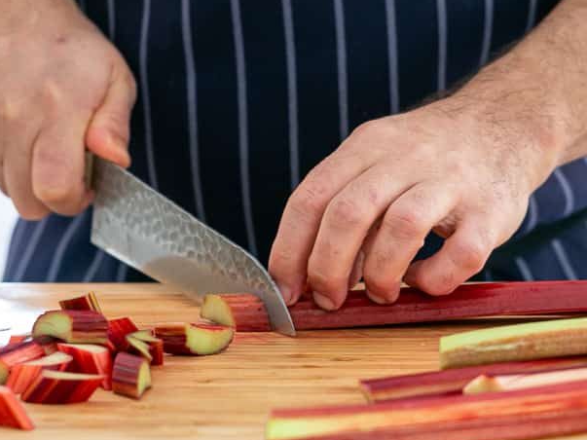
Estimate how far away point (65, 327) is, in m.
1.129
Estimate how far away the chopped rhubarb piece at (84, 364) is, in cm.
107.4
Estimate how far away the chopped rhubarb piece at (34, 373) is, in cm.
105.1
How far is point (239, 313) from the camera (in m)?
1.160
